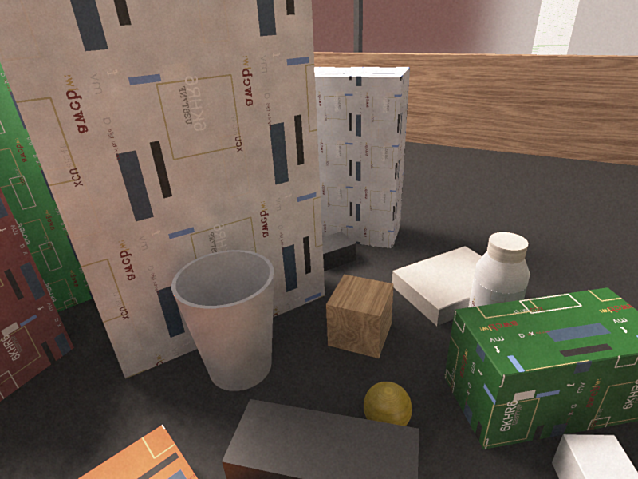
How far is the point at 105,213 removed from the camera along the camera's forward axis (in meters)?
0.292

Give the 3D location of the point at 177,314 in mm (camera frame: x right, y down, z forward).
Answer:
(-123, 65, 358)

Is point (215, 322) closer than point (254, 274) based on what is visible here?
Yes

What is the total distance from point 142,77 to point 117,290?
0.159 metres

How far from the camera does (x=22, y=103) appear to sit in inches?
9.56

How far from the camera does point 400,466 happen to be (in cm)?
21.6

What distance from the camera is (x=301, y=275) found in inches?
16.32

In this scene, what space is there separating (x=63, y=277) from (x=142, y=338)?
5.91 inches

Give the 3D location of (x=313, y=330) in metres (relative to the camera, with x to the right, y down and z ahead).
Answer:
(-0.005, 0.088, 0.399)

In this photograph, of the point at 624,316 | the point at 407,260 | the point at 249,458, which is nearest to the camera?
the point at 249,458

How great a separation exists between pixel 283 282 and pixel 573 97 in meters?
0.652

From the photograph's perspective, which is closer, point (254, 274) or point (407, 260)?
point (254, 274)

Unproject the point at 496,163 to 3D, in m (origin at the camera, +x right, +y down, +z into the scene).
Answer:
(0.332, -0.142, 0.772)

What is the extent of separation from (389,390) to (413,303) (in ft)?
0.480

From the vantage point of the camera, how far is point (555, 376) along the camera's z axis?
0.851 ft

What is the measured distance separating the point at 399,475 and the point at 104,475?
0.584 feet

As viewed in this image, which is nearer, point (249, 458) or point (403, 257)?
point (249, 458)

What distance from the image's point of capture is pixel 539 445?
28.9 cm

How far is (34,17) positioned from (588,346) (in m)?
0.388

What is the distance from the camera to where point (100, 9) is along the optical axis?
0.802 ft

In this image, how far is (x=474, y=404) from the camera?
0.292m

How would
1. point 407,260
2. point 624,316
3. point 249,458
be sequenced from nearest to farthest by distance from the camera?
point 249,458 → point 624,316 → point 407,260

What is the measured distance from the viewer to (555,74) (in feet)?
2.385
